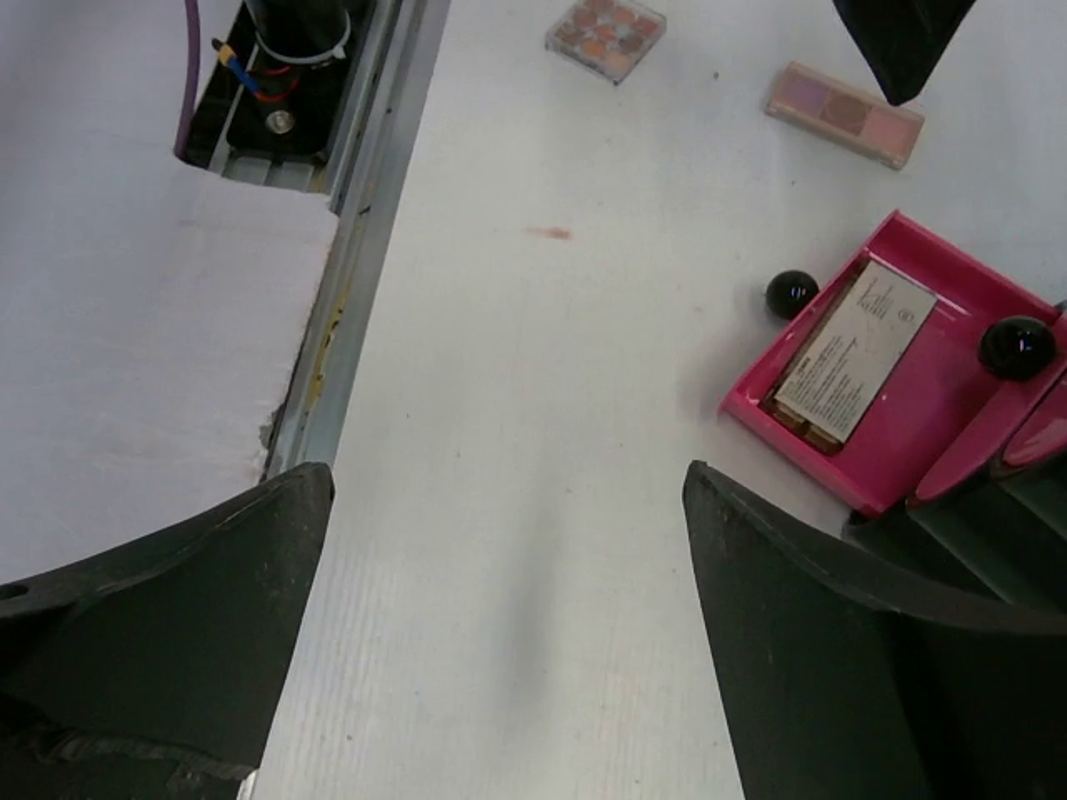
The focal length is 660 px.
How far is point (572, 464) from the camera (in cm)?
37.5
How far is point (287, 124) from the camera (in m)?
0.446
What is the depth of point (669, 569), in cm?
35.6
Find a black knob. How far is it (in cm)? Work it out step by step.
Position in the image: (1017, 349)
Endpoints: (1017, 317), (1017, 380)
Size in pixels = 380 − 317 = 63 px
Actual size ≈ 2.9 cm
Distance from the camera = focal length × actual size ÷ size in pixels = 660 × 2.9 ÷ 63 = 30.4 cm
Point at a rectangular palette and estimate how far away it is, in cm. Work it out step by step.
Position in the image: (812, 100)
Endpoints: (776, 86), (914, 145)
Size in pixels = √((914 − 776)² + (145 − 86)²) = 150 px
Actual size ≈ 10.6 cm
Distance from the camera = focal length × actual size ÷ size in pixels = 660 × 10.6 ÷ 150 = 46.6 cm
